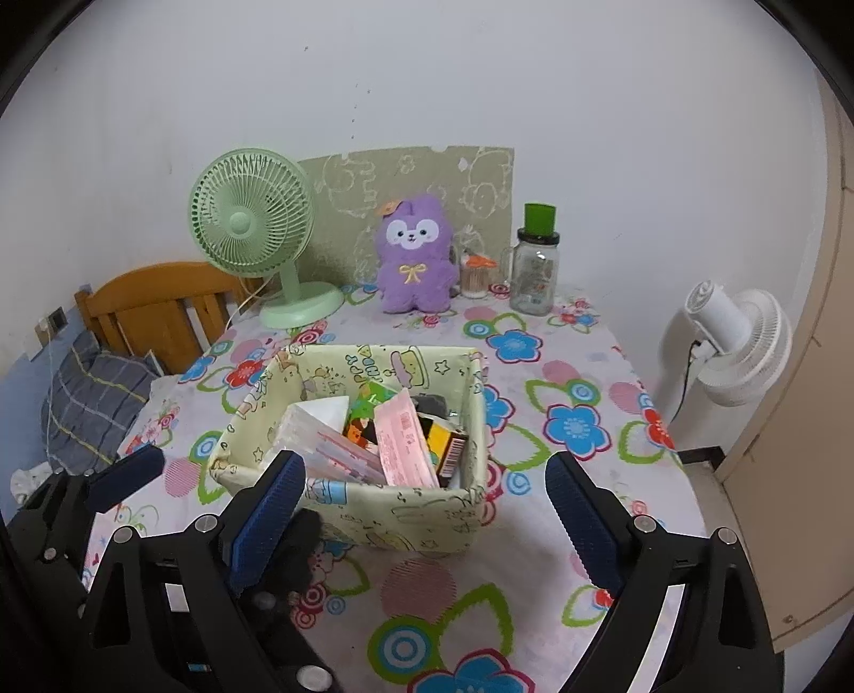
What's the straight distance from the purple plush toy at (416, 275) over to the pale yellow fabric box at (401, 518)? 41.6 cm
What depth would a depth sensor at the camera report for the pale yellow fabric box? 19.4 cm
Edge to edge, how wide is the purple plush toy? 12.3 cm
